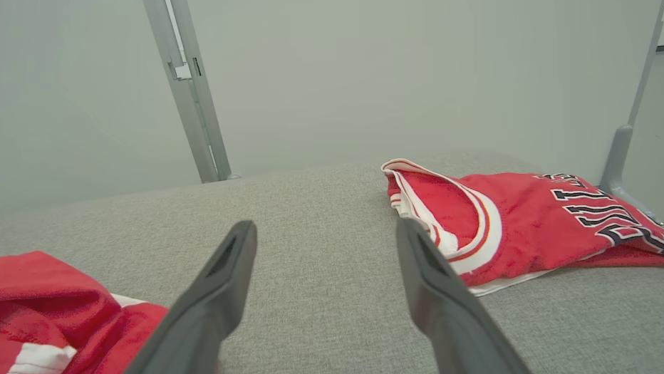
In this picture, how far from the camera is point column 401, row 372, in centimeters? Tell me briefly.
In camera coordinates, point column 401, row 372 has a depth of 20.9 centimeters.

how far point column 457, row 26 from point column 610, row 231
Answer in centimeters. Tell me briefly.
Between point column 457, row 26 and point column 610, row 231, the distance is 57.2 centimeters.

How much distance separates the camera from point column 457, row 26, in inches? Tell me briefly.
The estimated depth of point column 457, row 26 from the camera is 28.4 inches.

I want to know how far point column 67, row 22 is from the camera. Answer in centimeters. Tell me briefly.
In this image, the depth of point column 67, row 22 is roughly 63.1 centimeters.

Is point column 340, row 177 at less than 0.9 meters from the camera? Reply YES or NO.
YES

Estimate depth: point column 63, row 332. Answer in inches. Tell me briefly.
From the viewpoint of this photo, point column 63, row 332 is 7.6 inches away.

